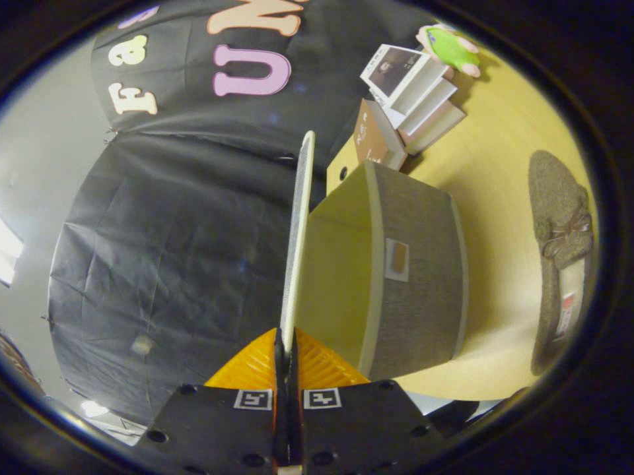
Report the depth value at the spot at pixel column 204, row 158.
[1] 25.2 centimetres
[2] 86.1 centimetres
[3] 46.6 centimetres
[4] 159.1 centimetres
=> [2]
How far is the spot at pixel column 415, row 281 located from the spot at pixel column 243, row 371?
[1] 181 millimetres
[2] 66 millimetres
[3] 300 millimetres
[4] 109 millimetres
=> [1]
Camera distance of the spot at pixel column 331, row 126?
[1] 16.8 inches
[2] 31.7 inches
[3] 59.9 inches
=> [2]
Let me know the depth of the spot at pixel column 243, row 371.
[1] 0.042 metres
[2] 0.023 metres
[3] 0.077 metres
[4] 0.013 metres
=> [3]
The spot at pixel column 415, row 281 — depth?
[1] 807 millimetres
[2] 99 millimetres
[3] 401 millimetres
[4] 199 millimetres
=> [4]
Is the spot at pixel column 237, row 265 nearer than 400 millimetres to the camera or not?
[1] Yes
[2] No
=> [2]
